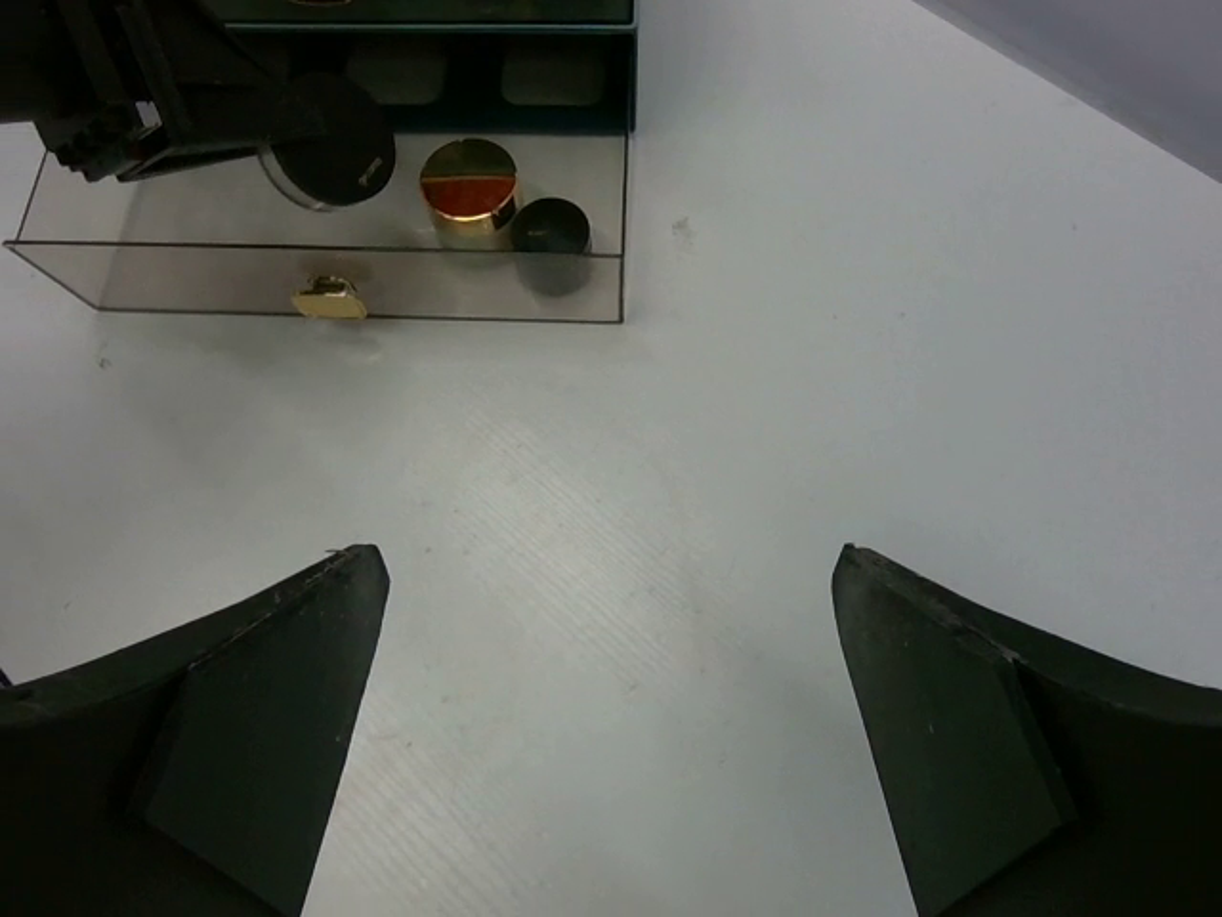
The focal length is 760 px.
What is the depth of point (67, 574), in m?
0.399
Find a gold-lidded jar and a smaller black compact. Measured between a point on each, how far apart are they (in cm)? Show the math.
Gold-lidded jar: at (468, 180), depth ≈ 41.9 cm
Smaller black compact: at (548, 234), depth ≈ 42.2 cm
Gap in the image plane ≈ 5.3 cm
Depth gap = 42.2 - 41.9 = 0.3 cm
Total distance = sqrt(gap in the image plane^2 + depth gap^2) = sqrt(5.3^2 + 0.3^2) = 5.3 cm
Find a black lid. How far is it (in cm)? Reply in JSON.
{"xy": [340, 167], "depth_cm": 36.2}
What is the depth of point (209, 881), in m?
0.085
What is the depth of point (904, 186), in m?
0.472
